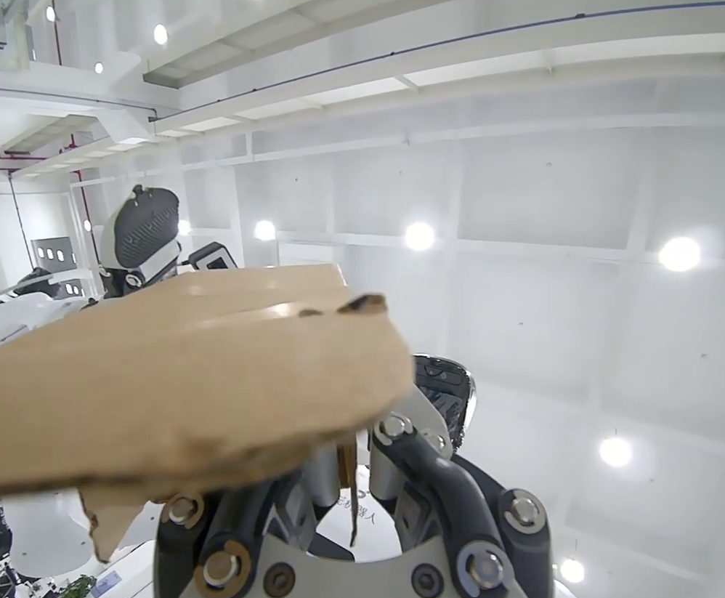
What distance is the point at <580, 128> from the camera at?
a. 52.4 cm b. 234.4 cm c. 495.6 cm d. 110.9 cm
c. 495.6 cm
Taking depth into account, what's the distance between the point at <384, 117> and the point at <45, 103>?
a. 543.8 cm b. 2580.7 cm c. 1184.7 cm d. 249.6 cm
a. 543.8 cm
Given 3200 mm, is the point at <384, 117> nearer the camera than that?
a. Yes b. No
b. No
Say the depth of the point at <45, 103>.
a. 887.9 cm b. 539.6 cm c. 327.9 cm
b. 539.6 cm
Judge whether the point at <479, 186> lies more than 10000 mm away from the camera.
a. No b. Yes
a. No
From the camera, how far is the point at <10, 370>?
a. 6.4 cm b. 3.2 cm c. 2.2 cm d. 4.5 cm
a. 6.4 cm
